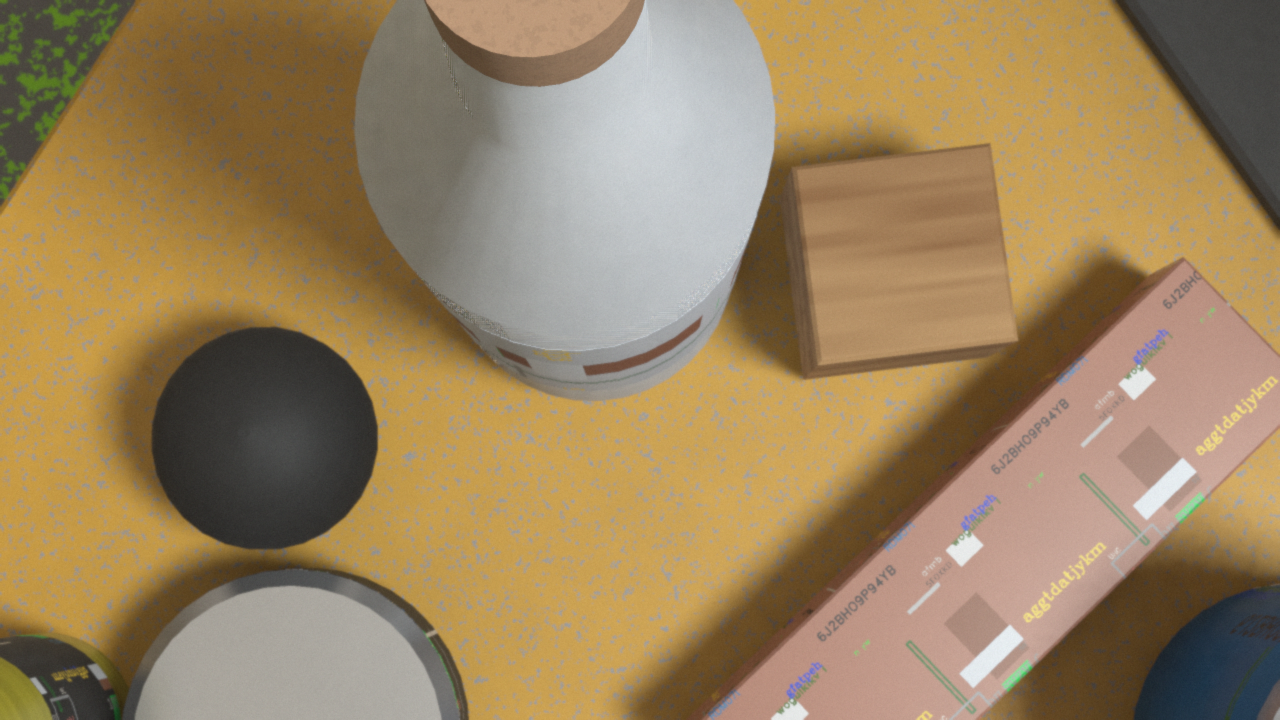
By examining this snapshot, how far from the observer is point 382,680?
0.517m

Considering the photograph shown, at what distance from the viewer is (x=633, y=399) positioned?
1.829 feet

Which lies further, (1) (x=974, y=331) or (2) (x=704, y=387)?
(2) (x=704, y=387)

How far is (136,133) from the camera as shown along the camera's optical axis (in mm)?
564

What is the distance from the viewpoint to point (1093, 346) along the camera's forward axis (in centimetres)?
52.1

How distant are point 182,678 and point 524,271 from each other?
21.0 centimetres

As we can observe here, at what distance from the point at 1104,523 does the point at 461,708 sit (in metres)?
0.168

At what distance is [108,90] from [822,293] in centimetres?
20.5

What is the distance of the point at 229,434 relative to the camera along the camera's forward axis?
50.0 cm

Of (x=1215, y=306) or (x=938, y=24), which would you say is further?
(x=938, y=24)

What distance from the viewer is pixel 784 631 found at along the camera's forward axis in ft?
1.757

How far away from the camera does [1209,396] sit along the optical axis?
0.520m

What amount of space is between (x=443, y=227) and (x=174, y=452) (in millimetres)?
178

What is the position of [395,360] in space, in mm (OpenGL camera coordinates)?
(-66, 0, -559)

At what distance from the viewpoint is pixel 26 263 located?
56.1cm

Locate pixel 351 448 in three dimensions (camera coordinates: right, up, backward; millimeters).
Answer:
(-71, -22, -513)
